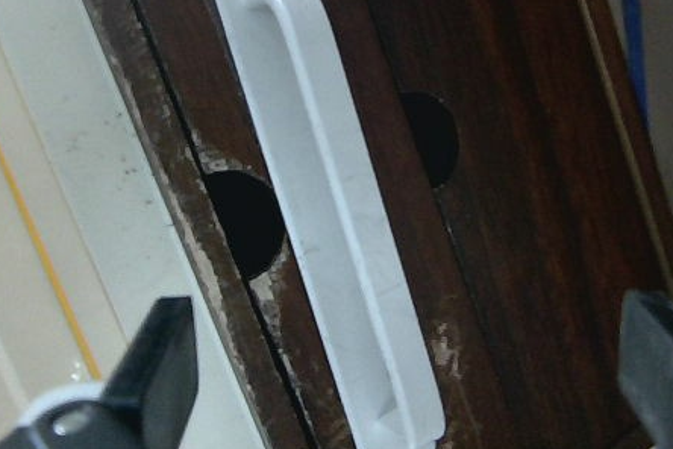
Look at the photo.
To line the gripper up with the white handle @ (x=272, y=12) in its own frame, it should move 4 cm to the left and 6 cm up.
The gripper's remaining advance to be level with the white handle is 9 cm.
